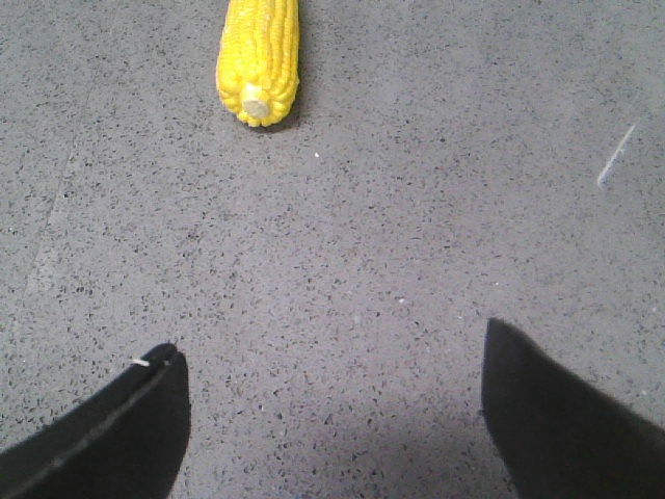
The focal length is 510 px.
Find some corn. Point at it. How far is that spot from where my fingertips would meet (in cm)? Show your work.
Where the fingertips would meet: pixel (342, 377), depth ≈ 11.7 cm
Corn: pixel (257, 61), depth ≈ 30.5 cm
Ahead = object depth − fingertip depth = 30.5 − 11.7 = 18.8 cm
Right of the fingertips ≈ -4.6 cm
Down from the fingertips ≈ -13.6 cm
Total distance = √(ahead² + right² + down²) = √(18.8² + (-4.6)² + (-13.6)²) = 23.7 cm
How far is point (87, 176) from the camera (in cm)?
31.4
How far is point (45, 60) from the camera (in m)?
0.369
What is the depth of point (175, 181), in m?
0.313
